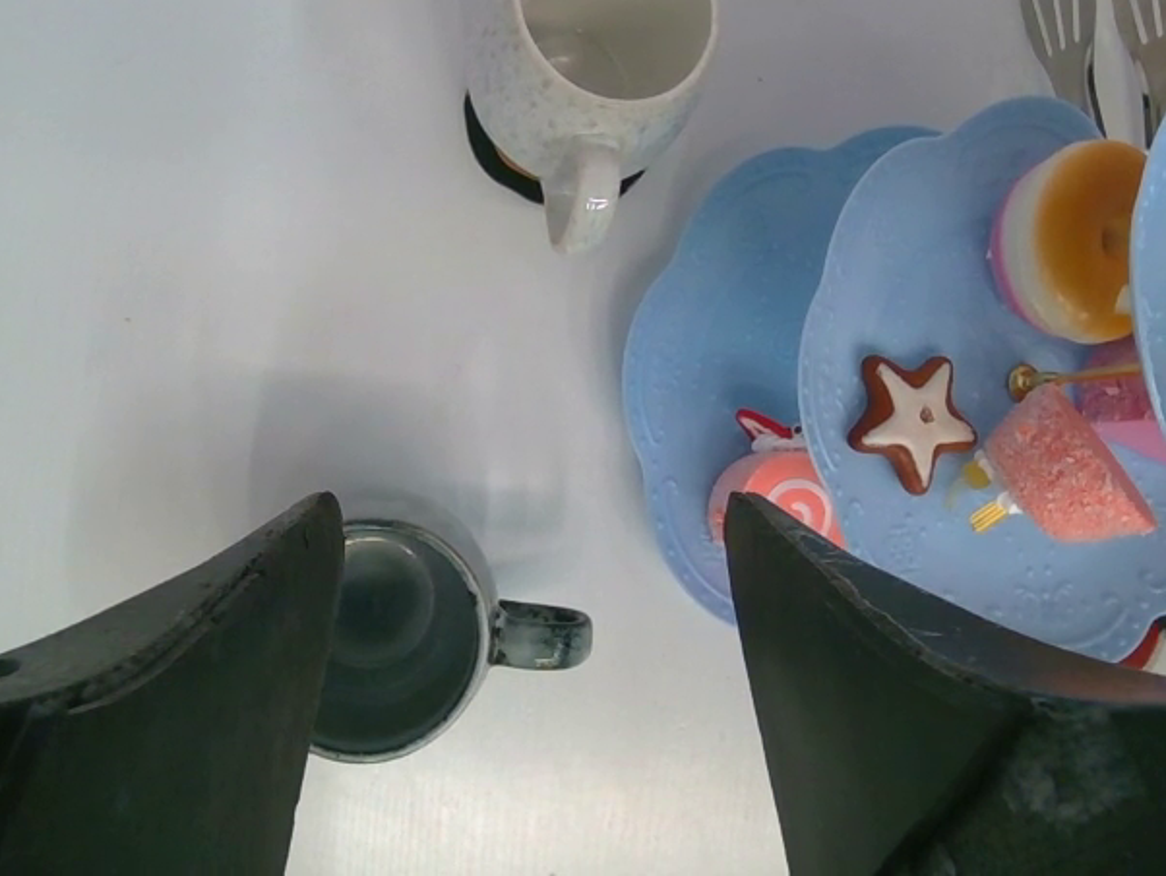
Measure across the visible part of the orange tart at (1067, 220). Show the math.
Actual size: about 6.5 cm
Edge pixels: (1058, 336), (1073, 145)
Size in the image = sqrt((1073 - 1058)^2 + (336 - 145)^2) = 192 px
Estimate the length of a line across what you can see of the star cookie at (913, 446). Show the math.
Actual size: about 4.3 cm
Edge pixels: (913, 371), (913, 493)
Size in the image = 493 - 371 = 122 px
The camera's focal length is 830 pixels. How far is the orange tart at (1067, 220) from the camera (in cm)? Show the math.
Distance = focal length * actual size / size in the image = 830 * 6.5 / 192 = 28.1 cm
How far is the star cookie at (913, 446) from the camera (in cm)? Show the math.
Distance = focal length * actual size / size in the image = 830 * 4.3 / 122 = 29.3 cm
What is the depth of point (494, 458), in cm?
37.0
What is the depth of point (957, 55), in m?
0.43
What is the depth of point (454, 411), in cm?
36.7
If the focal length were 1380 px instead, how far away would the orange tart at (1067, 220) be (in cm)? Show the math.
Distance = focal length * actual size / size in the image = 1380 * 6.5 / 192 = 46.7 cm
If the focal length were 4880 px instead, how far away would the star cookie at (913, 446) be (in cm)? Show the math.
Distance = focal length * actual size / size in the image = 4880 * 4.3 / 122 = 172.0 cm
